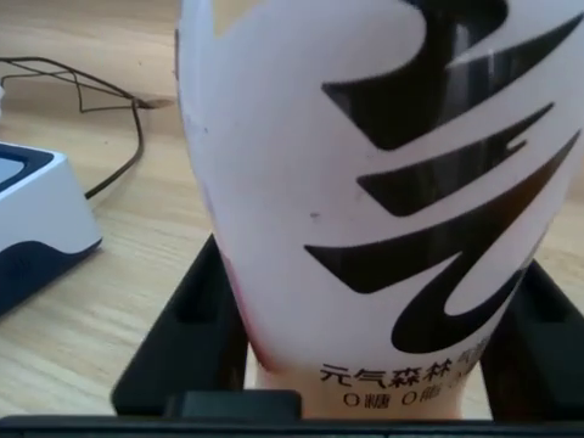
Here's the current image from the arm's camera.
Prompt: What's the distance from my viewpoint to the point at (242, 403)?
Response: 6.3cm.

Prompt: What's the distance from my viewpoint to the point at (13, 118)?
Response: 54.9cm.

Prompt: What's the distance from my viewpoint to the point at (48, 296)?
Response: 25.5cm.

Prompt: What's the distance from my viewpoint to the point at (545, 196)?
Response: 5.1cm.

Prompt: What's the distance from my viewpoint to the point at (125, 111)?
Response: 56.8cm.

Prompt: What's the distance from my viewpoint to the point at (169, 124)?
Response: 51.6cm.

